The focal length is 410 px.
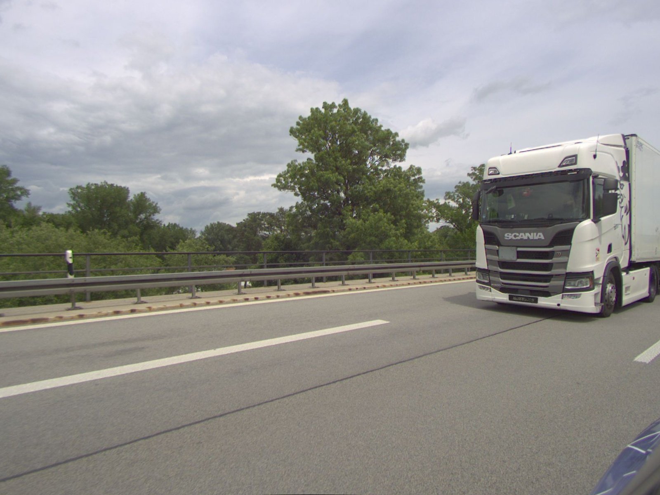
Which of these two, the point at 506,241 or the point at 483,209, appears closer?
the point at 506,241

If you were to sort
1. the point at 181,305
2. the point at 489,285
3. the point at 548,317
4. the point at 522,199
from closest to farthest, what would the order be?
the point at 548,317 → the point at 181,305 → the point at 489,285 → the point at 522,199

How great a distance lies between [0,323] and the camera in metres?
6.81

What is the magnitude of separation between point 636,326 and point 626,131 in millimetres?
4490

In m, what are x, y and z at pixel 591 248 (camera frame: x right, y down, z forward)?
(5.06, 0.02, 8.18)

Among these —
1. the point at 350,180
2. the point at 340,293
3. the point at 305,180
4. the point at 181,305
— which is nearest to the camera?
the point at 181,305

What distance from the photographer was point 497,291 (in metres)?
9.56

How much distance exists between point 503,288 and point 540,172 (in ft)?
8.39

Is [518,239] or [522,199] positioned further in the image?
[522,199]

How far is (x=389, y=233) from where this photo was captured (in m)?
29.6

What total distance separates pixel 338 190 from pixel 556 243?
90.3ft

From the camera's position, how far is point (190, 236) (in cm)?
3486

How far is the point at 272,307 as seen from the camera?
357 inches

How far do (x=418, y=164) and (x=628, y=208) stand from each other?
28.8 m

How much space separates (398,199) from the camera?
3311 cm

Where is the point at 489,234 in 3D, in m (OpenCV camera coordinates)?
(3.72, -0.28, 9.74)

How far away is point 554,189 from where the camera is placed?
10.6 metres

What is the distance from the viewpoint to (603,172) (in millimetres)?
8578

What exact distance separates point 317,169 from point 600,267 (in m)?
27.9

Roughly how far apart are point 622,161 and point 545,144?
158 centimetres

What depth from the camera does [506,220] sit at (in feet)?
30.9

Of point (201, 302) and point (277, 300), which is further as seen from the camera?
point (277, 300)

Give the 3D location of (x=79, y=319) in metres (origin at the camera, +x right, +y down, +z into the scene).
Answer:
(-4.81, 1.34, 7.66)
